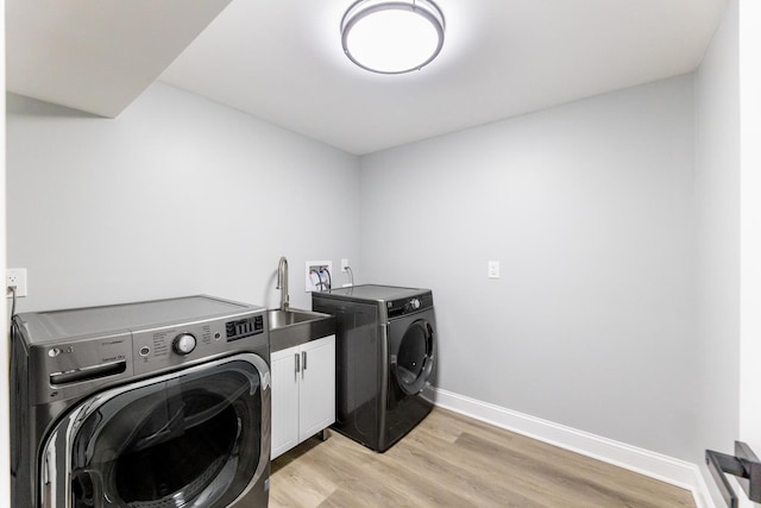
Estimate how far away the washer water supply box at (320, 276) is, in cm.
276.0
